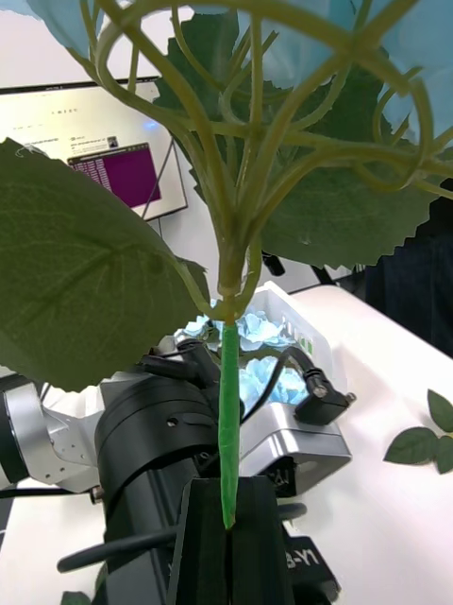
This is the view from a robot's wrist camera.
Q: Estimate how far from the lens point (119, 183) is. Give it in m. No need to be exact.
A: About 1.69 m.
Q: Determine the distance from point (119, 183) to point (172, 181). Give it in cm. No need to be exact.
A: About 28 cm.
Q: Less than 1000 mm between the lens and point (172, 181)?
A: No.
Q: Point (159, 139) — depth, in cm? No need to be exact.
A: About 175 cm.
